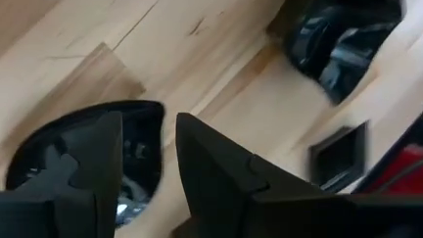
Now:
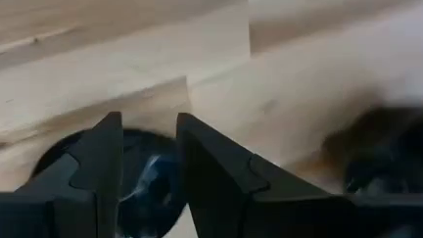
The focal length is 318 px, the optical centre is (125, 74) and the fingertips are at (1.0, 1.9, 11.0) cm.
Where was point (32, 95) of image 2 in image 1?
out of view
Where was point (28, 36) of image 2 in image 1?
out of view
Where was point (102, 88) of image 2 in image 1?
[31, 92]
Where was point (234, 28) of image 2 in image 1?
out of view
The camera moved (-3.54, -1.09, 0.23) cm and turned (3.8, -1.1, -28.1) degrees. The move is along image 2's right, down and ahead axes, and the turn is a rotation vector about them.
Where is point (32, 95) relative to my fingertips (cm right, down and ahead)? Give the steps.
Match in image 1: out of view, so can't triangulate
Depth by eye ≈ 16.0 cm
Right of the camera = (x - centre x) * depth / focal length = (32 - 125) * 16.0 / 318 = -4.7 cm
Down from the camera = (y - centre y) * depth / focal length = (95 - 74) * 16.0 / 318 = 1.1 cm
Offset = (right, down, depth) - fingertips = (-4.7, 1.1, 16.0) - (1.0, 1.9, 11.0) = (-5.7, -0.8, 5.0) cm
Would closing now pinch that exact spot? no
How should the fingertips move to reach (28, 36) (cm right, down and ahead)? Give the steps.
Match in image 1: out of view, so can't triangulate
Depth by eye ≈ 14.9 cm
Right of the camera = (x - centre x) * depth / focal length = (28 - 125) * 14.9 / 318 = -4.5 cm
Down from the camera = (y - centre y) * depth / focal length = (36 - 74) * 14.9 / 318 = -1.8 cm
Offset = (right, down, depth) - fingertips = (-4.5, -1.8, 14.9) - (1.0, 1.9, 11.0) = (-5.5, -3.7, 3.9) cm
Would closing now pinch that exact spot? no
